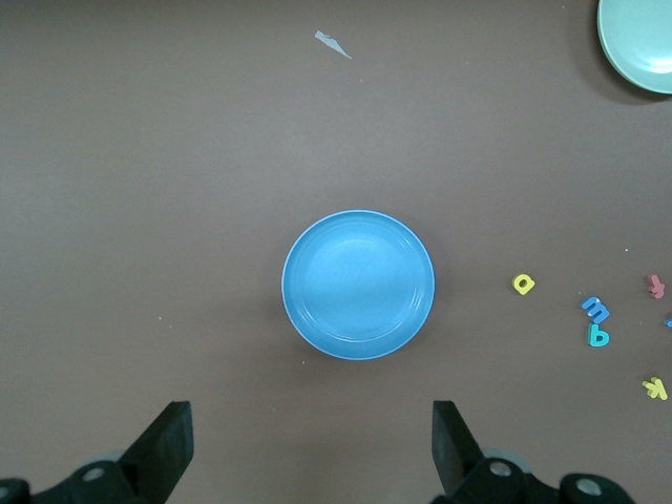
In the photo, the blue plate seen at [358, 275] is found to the right of the gripper.
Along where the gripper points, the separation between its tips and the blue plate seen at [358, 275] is 37.9 cm.
